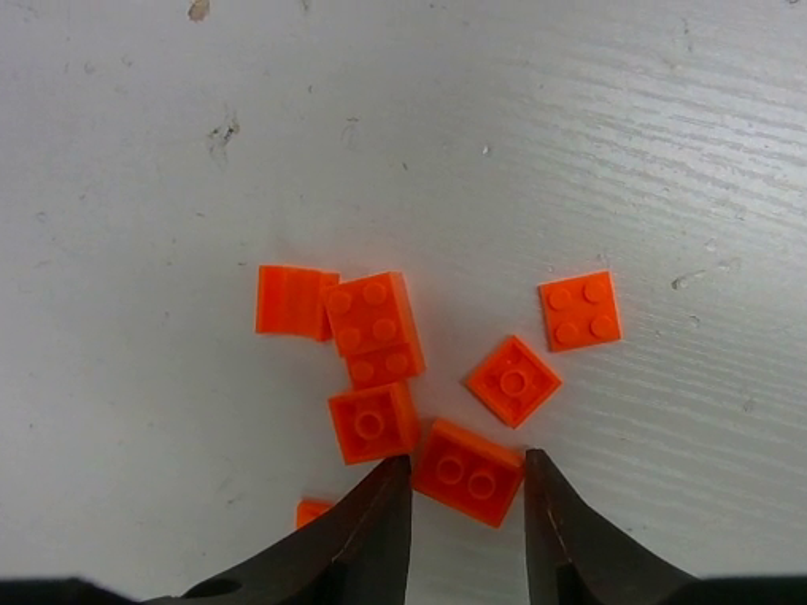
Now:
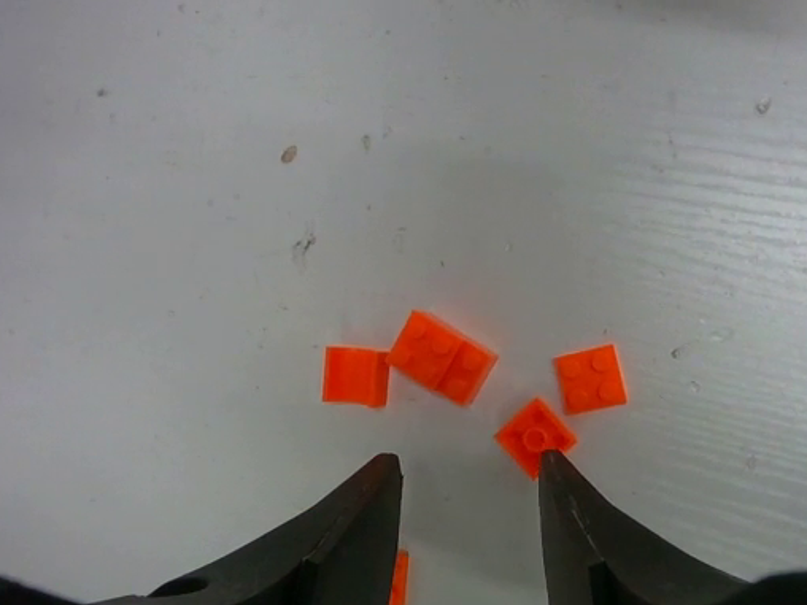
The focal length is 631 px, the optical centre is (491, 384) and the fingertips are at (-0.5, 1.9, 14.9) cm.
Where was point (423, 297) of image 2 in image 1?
[381, 207]
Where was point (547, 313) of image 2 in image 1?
[533, 232]
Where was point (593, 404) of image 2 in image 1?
[583, 340]
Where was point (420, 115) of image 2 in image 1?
out of view
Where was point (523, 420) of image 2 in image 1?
[499, 360]
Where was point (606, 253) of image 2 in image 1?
[604, 163]
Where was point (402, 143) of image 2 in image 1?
[352, 6]
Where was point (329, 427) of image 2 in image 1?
[265, 364]
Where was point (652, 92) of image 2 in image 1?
out of view
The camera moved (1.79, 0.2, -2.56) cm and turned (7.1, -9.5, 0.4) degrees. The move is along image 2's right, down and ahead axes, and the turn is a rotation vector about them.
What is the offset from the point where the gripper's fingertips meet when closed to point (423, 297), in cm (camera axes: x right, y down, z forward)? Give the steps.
In image 1: (381, 207)
Lens distortion: small
Without the rotation = (381, 207) rotated by (-7.1, 9.5, -0.4) degrees = (487, 291)
Shift in x = 487 - 423 = 64 px
Pixels from centre = 487 - 491 = -4 px
Depth = (focal length * move right - pixels from centre * move ahead) / shift = (631 * 1.79 - (-4) * (-2.56)) / 64 = (1129.49 - 10.24) / 64 = 1119.25 / 64 = 17.5 cm
Right of the camera = (x - centre x) * depth / focal length = (423 - 491) * 17.5 / 631 = -1.9 cm
Down from the camera = (y - centre y) * depth / focal length = (297 - 384) * 17.5 / 631 = -2.4 cm
Offset = (right, down, depth) - fingertips = (-1.9, -2.4, 17.5) - (-0.5, 1.9, 14.9) = (-1.4, -4.3, 2.6) cm
Would the fingertips close on that exact spot? no
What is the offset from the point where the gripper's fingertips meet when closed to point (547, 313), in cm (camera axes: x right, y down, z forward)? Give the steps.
In image 1: (533, 232)
Lens distortion: small
Without the rotation = (533, 232) rotated by (-7.1, 9.5, -0.4) degrees = (637, 310)
Shift in x = 637 - 547 = 90 px
Pixels from centre = 637 - 491 = 146 px
Depth = (focal length * move right - pixels from centre * move ahead) / shift = (631 * 1.79 - 146 * (-2.56)) / 90 = (1129.49 - (-373.76)) / 90 = 1503.25 / 90 = 16.7 cm
Right of the camera = (x - centre x) * depth / focal length = (547 - 491) * 16.7 / 631 = 1.5 cm
Down from the camera = (y - centre y) * depth / focal length = (313 - 384) * 16.7 / 631 = -1.9 cm
Offset = (right, down, depth) - fingertips = (1.5, -1.9, 16.7) - (-0.5, 1.9, 14.9) = (2.0, -3.8, 1.8) cm
Would the fingertips close on that exact spot? no
